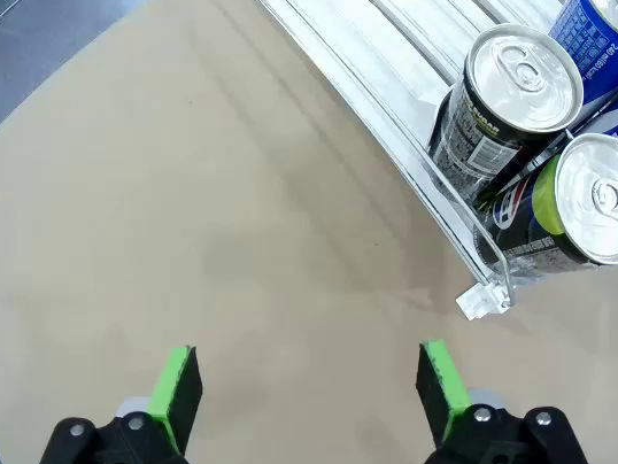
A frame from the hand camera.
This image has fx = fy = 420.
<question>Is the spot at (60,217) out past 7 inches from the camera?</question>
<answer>Yes</answer>
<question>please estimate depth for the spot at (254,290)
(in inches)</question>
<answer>10.6 inches</answer>
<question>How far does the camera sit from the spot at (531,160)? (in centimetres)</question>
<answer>16.3 centimetres</answer>
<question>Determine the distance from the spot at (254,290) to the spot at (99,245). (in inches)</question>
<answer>5.0 inches</answer>
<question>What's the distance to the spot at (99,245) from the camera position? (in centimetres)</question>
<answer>28.8 centimetres</answer>
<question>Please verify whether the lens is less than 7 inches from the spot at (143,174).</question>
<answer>No</answer>
